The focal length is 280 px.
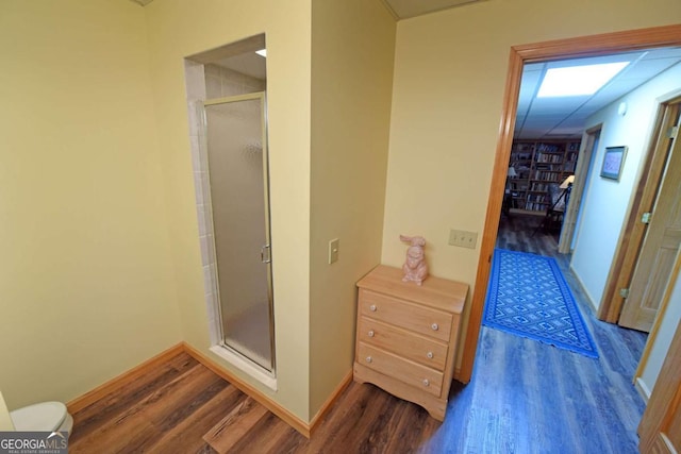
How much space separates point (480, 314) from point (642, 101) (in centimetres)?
281

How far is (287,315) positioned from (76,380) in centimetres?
140

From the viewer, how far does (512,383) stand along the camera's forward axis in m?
1.99

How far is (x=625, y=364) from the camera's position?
7.23 ft

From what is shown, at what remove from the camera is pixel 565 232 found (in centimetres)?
486

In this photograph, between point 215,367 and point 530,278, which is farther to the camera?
point 530,278

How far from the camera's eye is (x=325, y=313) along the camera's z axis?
1554 millimetres

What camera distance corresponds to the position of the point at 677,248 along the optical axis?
2371 millimetres

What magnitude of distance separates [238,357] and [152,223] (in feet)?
3.61

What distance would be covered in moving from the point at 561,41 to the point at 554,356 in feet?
7.43

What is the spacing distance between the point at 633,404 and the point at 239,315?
2.69 m

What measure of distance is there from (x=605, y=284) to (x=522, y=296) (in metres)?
0.73

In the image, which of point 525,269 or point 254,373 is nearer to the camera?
point 254,373

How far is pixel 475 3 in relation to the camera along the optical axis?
157 centimetres

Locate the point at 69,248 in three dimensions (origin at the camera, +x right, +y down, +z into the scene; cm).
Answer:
(-153, 12, 158)

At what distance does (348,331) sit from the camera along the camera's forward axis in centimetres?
187

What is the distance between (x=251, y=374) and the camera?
1.79 m

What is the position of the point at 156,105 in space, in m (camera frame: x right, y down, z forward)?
(-1.19, -0.79, 1.81)

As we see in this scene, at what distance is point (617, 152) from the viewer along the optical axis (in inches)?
122

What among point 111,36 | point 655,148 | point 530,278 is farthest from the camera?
point 530,278

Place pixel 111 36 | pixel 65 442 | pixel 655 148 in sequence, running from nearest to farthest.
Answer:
pixel 65 442, pixel 111 36, pixel 655 148

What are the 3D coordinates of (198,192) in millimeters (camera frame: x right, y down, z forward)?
(-907, -217, 1777)

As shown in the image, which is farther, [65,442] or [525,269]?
[525,269]
